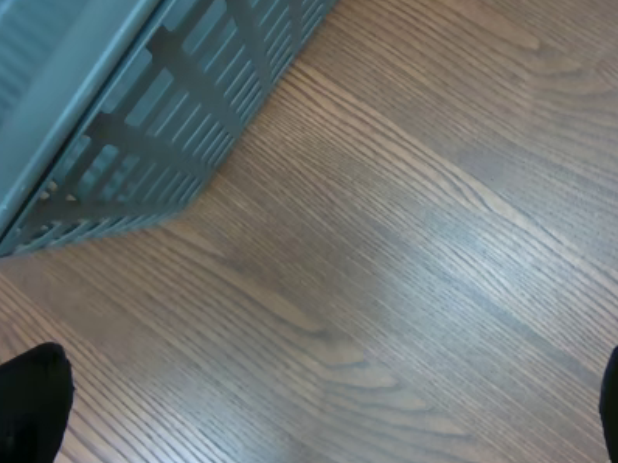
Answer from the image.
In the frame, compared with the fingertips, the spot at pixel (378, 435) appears lower.
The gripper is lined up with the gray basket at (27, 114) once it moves 3.3 inches to the left and 1.2 inches up.
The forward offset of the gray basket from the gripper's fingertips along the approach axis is 2.5 inches.
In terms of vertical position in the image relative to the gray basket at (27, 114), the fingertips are further down.
